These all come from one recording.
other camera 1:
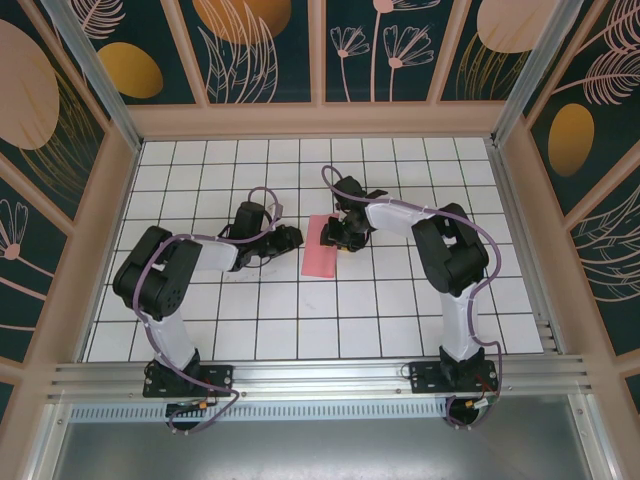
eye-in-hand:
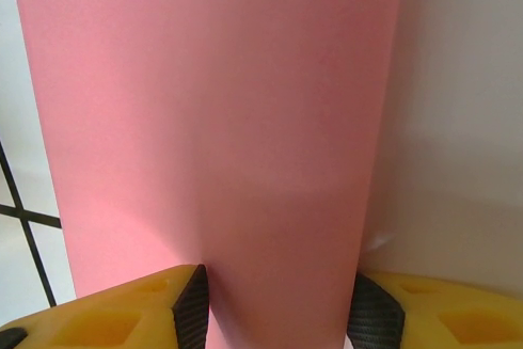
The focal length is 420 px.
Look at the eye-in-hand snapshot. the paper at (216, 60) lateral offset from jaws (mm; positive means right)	-12
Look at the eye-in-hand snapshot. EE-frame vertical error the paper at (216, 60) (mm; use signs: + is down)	-52
